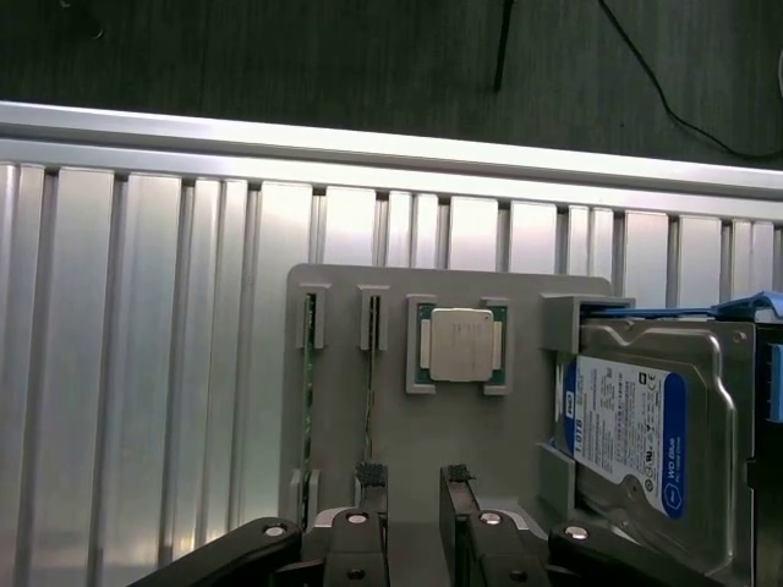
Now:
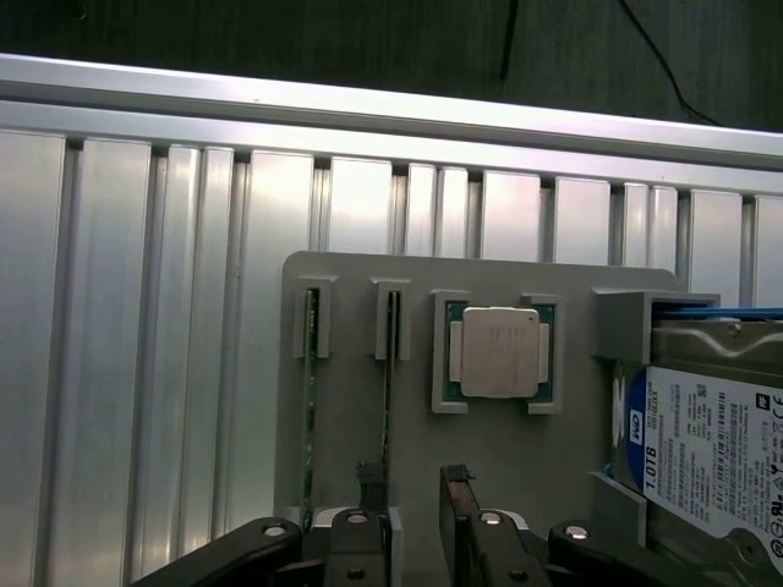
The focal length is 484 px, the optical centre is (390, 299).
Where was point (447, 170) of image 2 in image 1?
[420, 196]
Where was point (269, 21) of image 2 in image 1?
[274, 37]
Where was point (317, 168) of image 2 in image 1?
[315, 195]
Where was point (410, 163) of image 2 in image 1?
[391, 191]
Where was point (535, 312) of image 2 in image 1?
[490, 312]
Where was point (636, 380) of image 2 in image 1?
[570, 367]
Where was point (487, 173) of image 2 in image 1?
[454, 198]
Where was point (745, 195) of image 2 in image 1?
[671, 214]
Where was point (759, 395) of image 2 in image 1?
[640, 374]
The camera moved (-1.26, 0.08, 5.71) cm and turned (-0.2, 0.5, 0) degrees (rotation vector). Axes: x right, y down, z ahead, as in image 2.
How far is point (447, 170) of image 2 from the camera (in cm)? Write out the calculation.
In image 1: (420, 196)
Lens distortion: small
Without the rotation = (420, 196) rotated by (0.2, -0.5, 0) degrees = (416, 194)
Disparity in x = 416 − 447 = -31 px
Pixels from centre = 416 − 390 = 26 px
Depth = (focal length × move right − pixels from centre × move ahead) ÷ disparity = (484 × (-1.26) − 26 × 5.71) ÷ (-31) = (-609.84 − 148.46) ÷ (-31) = -758.3 ÷ (-31) = 24.5 cm
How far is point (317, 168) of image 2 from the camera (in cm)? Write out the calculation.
In image 1: (315, 195)
Lens distortion: small
Without the rotation = (315, 195) rotated by (0.2, -0.5, 0) degrees = (311, 193)
Disparity in y = 193 − 168 = 25 px
Pixels from centre = 193 − 299 = -106 px
Depth = (focal length × move down − pixels from centre × move ahead) ÷ disparity = (484 × 0.08 − (-106) × 5.71) ÷ 25 = (38.72 − (-605.26)) ÷ 25 = 643.98 ÷ 25 = 25.8 cm
